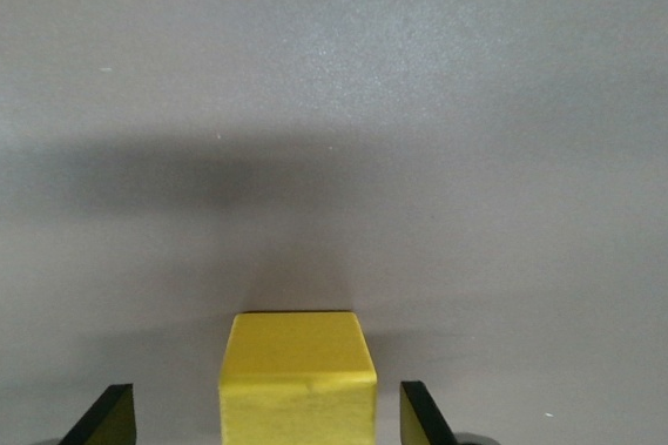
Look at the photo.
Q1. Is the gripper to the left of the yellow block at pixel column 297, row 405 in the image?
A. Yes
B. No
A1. A

